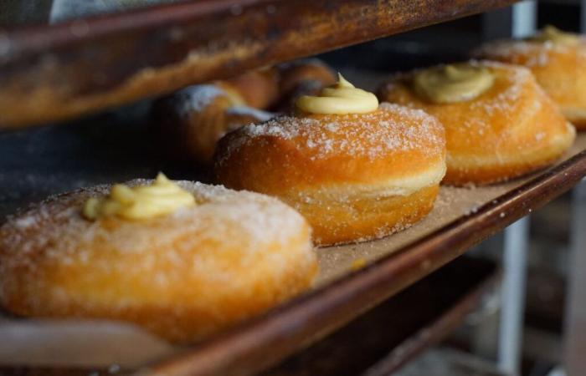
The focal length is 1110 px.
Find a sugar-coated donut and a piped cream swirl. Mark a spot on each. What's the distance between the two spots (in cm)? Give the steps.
Sugar-coated donut: at (342, 169), depth ≈ 41.1 cm
Piped cream swirl: at (140, 200), depth ≈ 35.6 cm
Offset across the image ≈ 6.8 cm
Depth offset = 41.1 - 35.6 = 5.5 cm
Distance = √(offset across the image² + depth offset²) = √(6.8² + 5.5²) = 8.7 cm
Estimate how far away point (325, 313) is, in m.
0.33
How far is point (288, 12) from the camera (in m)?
0.33
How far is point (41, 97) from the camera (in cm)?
29.2
